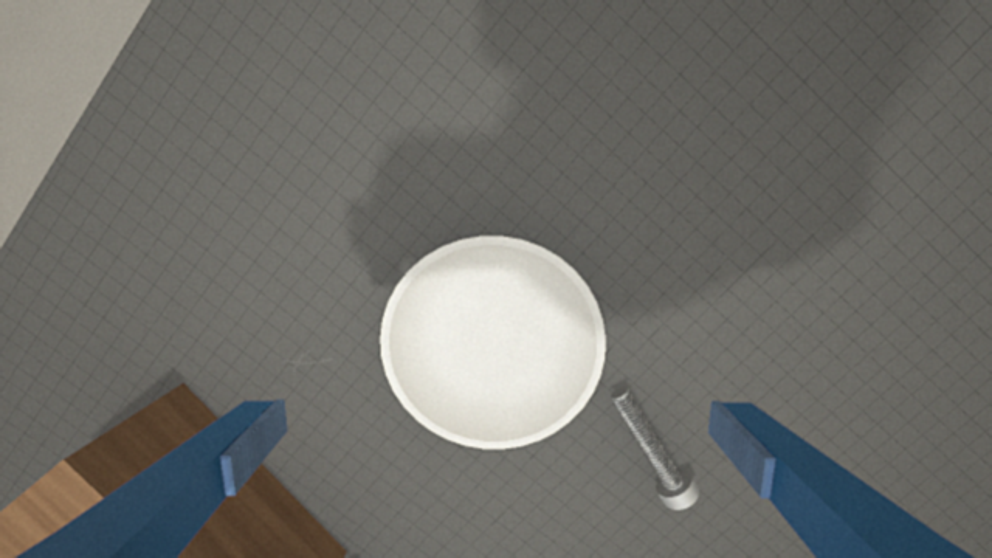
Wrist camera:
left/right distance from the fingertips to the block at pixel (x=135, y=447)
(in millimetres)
125 millimetres to the left

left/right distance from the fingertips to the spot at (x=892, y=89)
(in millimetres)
137 millimetres to the right

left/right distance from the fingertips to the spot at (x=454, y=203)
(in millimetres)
16 millimetres to the left

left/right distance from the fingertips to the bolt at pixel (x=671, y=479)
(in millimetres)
69 millimetres to the right

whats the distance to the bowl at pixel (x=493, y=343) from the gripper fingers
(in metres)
roughly 0.078 metres

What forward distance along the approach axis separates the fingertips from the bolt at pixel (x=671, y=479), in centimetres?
roughly 6.9 centimetres

